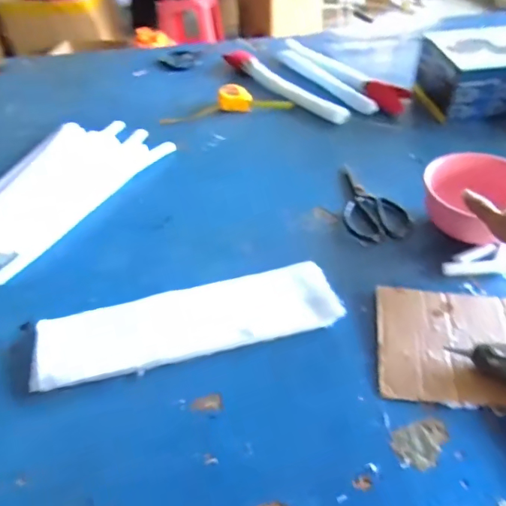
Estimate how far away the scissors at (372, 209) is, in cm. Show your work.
Edge pixels: (341, 174), (412, 224)
Real size across the line of sight ≈ 13.4 cm
Size in pixels = √((412 - 341)² + (224 - 174)²) = 87 px
Focal length ≈ 450 px
Distance = focal length · real size / size in pixels = 450 · 13.4 / 87 = 69.3 cm
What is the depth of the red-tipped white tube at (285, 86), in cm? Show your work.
Edge pixels: (226, 53), (346, 122)
Real size across the line of sight ≈ 29.5 cm
Size in pixels = √((346 - 226)² + (122 - 53)²) = 138 px
Distance = focal length · real size / size in pixels = 450 · 29.5 / 138 = 96.2 cm
